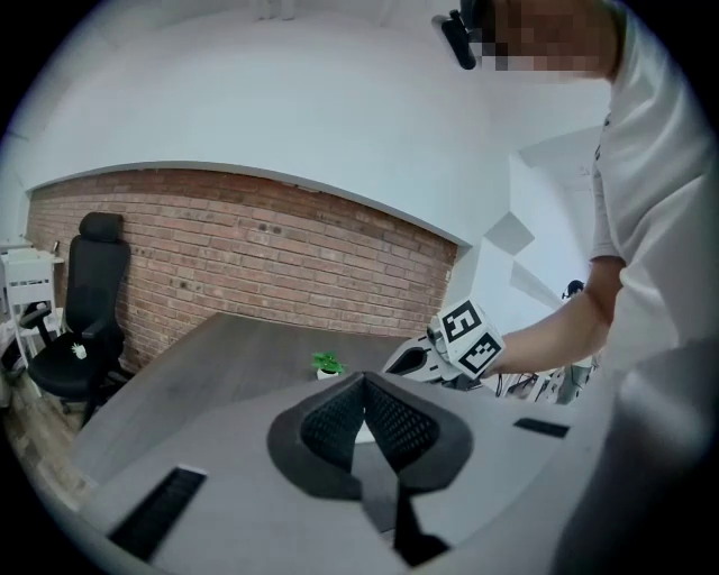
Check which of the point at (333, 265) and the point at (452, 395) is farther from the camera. The point at (333, 265).
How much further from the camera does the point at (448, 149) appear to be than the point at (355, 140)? Approx. 5.0 inches.
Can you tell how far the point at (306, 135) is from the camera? Approx. 22.2 inches.
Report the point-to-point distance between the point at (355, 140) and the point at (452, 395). Approx. 35.8 inches.
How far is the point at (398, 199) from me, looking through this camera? Approx. 28.5 inches.
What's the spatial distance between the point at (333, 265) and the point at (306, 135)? Approx. 24.4 inches.
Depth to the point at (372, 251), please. Approx. 34.7 inches.
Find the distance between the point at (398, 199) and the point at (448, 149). Approx. 20.0 inches.
